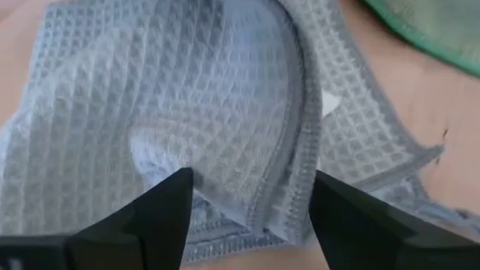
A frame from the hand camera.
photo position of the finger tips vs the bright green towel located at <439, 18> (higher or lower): lower
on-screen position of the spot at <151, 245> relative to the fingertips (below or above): below
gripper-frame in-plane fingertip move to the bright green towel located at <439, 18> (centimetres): 11.3 right / 6.7 up
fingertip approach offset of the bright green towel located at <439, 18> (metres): 0.075
